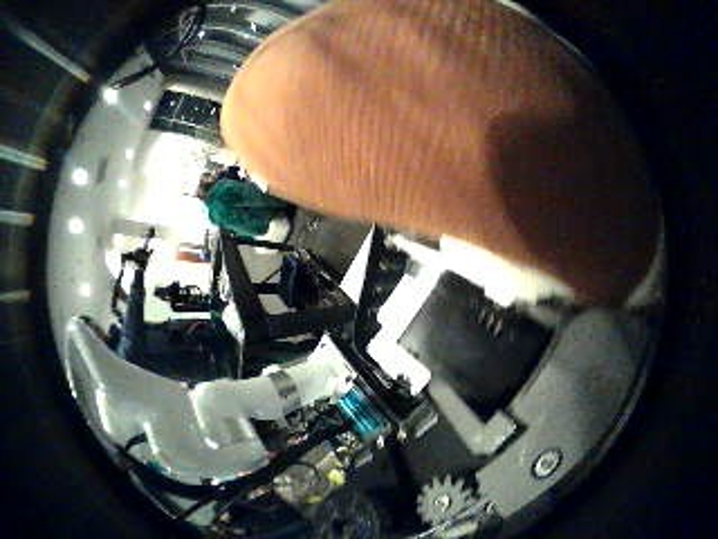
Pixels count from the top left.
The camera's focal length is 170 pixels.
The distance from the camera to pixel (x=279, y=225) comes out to 1.79 m.
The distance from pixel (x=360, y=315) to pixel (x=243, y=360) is 0.51 m.
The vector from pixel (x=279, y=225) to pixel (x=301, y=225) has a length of 0.26 m.
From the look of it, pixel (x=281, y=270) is 1.36 m from the camera.
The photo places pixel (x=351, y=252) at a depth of 1.32 m.
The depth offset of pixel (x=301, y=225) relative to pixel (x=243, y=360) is 1.35 m.
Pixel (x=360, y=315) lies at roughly 0.27 m from the camera.
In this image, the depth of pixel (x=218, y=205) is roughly 1.25 m.
